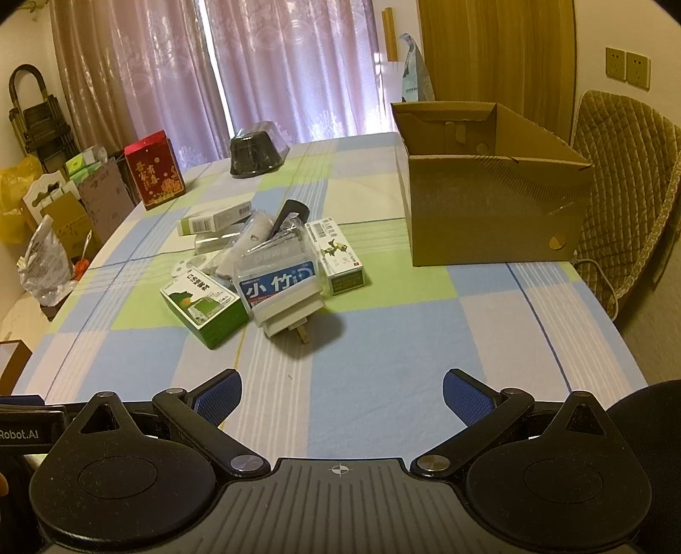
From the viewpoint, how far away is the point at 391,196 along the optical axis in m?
0.489

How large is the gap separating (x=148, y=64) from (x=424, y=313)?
1.829m

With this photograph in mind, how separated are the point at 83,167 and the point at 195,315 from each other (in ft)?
4.821

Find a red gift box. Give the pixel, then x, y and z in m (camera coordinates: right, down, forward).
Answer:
(155,171), at (-0.410, -0.275, 0.582)

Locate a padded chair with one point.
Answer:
(626, 205)

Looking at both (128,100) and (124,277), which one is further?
(128,100)

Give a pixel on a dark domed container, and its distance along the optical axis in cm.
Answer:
[256, 154], 63.1 cm

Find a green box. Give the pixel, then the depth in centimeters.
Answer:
(204, 305), 30.6 centimeters

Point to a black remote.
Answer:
[287, 209]

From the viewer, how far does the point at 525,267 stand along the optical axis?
0.323 metres

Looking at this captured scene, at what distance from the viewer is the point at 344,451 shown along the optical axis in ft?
0.696

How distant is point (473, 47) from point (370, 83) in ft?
2.793

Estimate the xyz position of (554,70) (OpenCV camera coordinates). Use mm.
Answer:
(617, -648, 585)

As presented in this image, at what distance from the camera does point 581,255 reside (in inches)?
27.70

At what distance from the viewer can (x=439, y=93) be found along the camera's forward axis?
68.5 centimetres

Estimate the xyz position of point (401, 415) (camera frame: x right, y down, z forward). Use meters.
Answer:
(0.046, 0.091, 0.228)

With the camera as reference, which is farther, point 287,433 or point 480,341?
point 480,341

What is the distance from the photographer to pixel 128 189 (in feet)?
5.224

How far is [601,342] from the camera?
0.760ft

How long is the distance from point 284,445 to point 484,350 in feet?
0.607

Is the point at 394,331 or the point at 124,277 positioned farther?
the point at 124,277

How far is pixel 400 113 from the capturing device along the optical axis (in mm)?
510

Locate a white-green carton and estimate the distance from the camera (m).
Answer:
[217,220], 0.413 m
